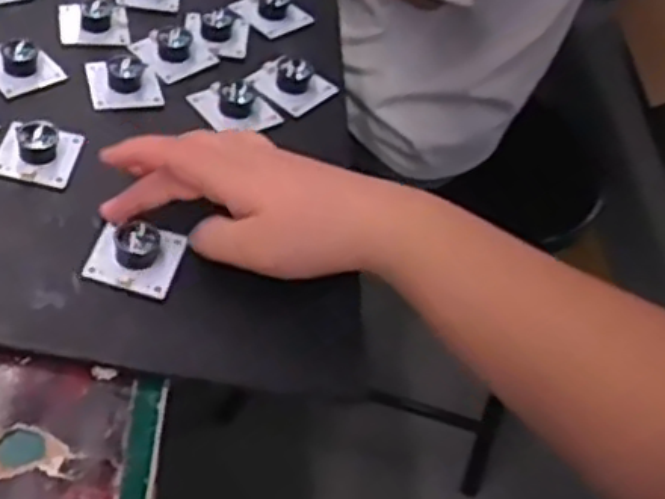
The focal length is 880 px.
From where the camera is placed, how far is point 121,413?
377mm

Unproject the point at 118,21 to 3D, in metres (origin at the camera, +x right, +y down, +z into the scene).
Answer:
(-0.140, -0.150, 0.563)

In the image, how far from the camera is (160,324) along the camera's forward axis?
407mm

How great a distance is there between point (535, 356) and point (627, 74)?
184.9cm

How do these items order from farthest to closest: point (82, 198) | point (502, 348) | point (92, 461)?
point (82, 198) → point (502, 348) → point (92, 461)

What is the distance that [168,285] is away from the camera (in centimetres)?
42.2

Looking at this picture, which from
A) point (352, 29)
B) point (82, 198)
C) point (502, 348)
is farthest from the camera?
point (352, 29)

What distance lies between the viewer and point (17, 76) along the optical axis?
500mm

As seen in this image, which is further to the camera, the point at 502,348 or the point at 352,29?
the point at 352,29

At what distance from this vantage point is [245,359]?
16.16 inches

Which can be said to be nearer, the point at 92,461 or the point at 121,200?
the point at 92,461

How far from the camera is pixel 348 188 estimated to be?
42.0 cm

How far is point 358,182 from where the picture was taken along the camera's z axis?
423 millimetres

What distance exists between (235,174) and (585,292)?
160 millimetres

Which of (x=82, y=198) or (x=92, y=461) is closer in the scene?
(x=92, y=461)

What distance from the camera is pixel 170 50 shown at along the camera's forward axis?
0.546 m

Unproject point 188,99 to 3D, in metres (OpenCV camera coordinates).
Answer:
(-0.088, -0.091, 0.529)

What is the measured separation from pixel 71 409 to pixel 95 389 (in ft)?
0.048

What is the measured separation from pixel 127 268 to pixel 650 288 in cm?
153.3

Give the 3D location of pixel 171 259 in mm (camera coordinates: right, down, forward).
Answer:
(-80, 5, 433)

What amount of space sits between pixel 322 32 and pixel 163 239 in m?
0.242

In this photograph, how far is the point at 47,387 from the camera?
379 mm

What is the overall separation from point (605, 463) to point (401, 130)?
52.7 centimetres
